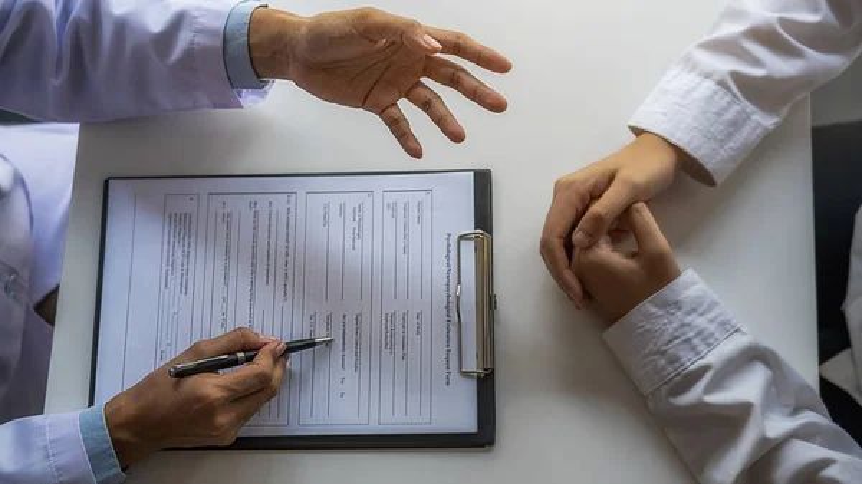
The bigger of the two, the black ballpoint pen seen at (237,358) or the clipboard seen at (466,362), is the clipboard.
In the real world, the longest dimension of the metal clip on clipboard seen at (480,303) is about 116 mm.
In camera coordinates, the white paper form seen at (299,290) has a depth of 848 mm.
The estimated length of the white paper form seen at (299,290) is 309 mm.
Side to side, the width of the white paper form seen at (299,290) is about 215 mm.
